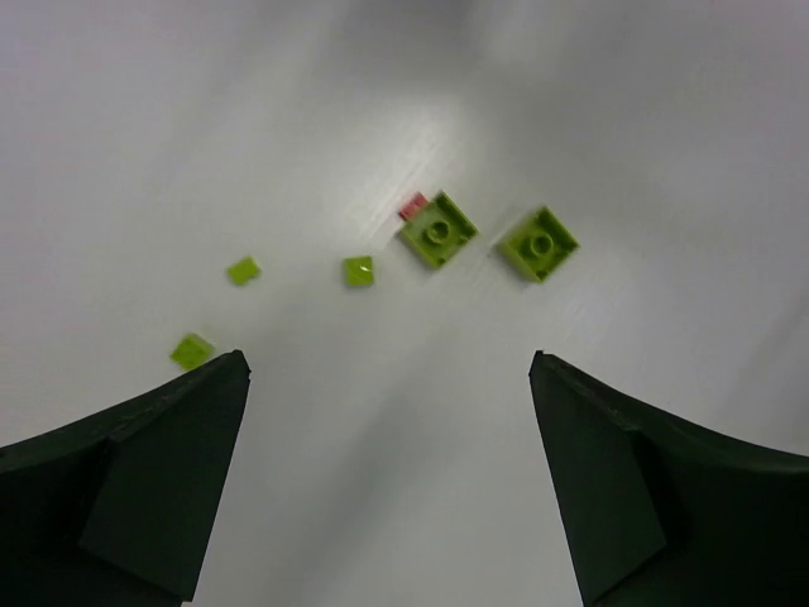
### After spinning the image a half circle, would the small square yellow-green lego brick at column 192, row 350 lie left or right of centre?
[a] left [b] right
[b] right

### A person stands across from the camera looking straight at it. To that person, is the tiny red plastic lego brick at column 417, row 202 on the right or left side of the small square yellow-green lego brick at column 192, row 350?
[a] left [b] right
[a] left

